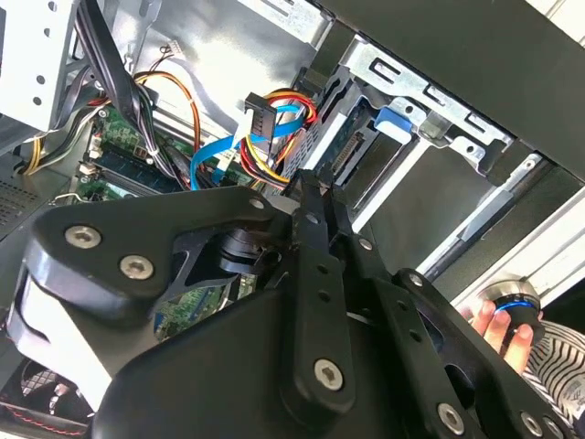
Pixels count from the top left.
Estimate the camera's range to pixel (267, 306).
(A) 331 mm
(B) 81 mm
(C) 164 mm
B
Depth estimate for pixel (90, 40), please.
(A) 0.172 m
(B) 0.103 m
A
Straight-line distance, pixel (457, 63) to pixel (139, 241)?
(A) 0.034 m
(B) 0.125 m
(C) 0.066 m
B
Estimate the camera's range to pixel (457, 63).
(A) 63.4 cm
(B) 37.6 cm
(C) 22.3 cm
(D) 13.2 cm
D
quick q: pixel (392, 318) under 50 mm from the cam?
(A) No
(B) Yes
A
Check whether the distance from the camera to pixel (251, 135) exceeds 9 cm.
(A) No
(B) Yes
B
